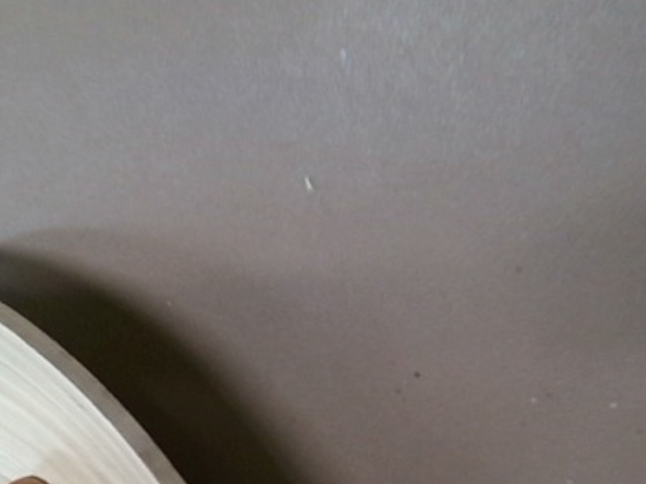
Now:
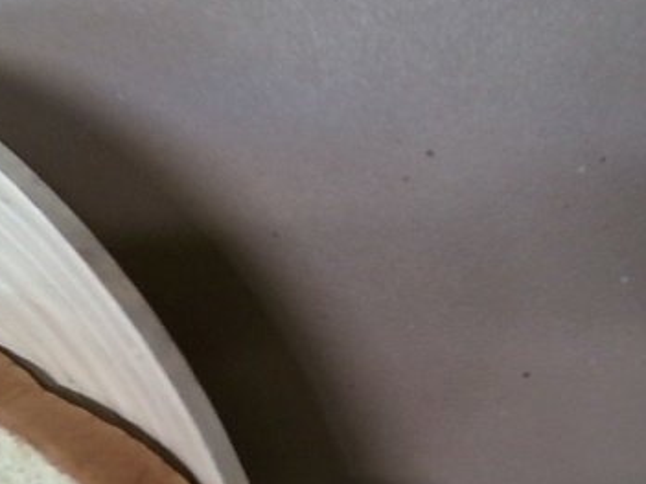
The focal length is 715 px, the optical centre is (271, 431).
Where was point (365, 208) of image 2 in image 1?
[366, 410]
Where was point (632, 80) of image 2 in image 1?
[567, 344]
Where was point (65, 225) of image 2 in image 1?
[129, 432]
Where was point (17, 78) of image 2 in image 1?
[84, 280]
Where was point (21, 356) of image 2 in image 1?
out of view
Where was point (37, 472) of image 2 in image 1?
out of view
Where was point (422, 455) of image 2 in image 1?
out of view
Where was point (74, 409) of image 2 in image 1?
out of view
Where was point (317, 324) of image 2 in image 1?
out of view
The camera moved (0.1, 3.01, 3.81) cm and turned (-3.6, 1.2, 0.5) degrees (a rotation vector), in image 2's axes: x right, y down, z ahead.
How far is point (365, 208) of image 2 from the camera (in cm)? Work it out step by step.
Match in image 1: (366, 410)
Lens distortion: small
Without the rotation = (366, 410) rotated by (3.6, -1.2, -0.5) degrees = (351, 364)
Disparity in y = 364 - 208 = 156 px
Pixels from centre = 364 - 431 = -67 px
Depth = (focal length × move down - pixels from centre × move ahead) / disparity = (715 × 3.01 - (-67) × 3.81) / 156 = (2152.15 - (-255.27)) / 156 = 2407.42 / 156 = 15.4 cm
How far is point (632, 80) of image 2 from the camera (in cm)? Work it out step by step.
Match in image 1: (567, 344)
Lens distortion: small
Without the rotation = (567, 344) rotated by (3.6, -1.2, -0.5) degrees = (551, 296)
Disparity in y = 296 - 80 = 216 px
Pixels from centre = 296 - 431 = -135 px
Depth = (focal length × move down - pixels from centre × move ahead) / disparity = (715 × 3.01 - (-135) × 3.81) / 216 = (2152.15 - (-514.35)) / 216 = 2666.5 / 216 = 12.3 cm
